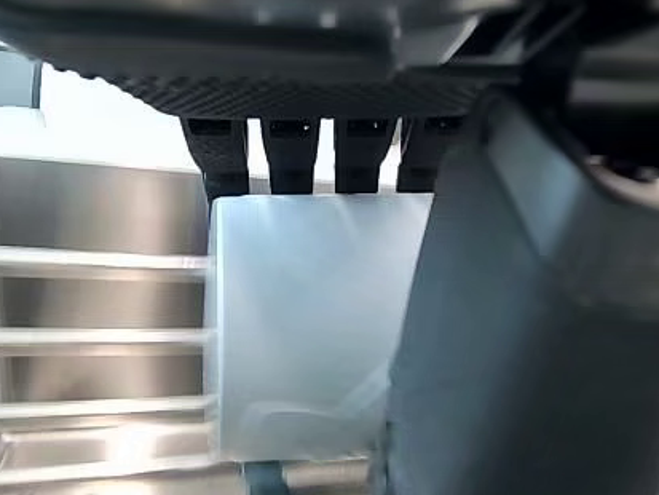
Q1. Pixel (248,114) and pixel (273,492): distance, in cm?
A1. Around 7.8 cm, point to point.

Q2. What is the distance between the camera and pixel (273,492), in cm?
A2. About 10.0 cm from the camera.

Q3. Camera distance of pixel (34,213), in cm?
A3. 29.3 cm from the camera.

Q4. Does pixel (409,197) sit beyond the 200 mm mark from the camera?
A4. No.

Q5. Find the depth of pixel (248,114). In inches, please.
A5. It's 3.2 in away.

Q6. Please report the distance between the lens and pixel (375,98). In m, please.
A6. The depth is 0.071 m.

